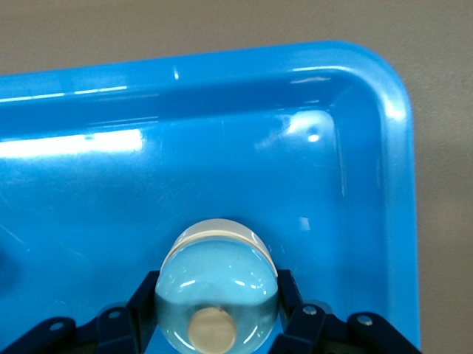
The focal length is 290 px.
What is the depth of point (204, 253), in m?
0.125
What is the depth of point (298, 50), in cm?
12.1
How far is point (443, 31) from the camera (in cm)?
15.0
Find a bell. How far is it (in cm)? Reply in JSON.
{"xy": [216, 291], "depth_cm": 11.7}
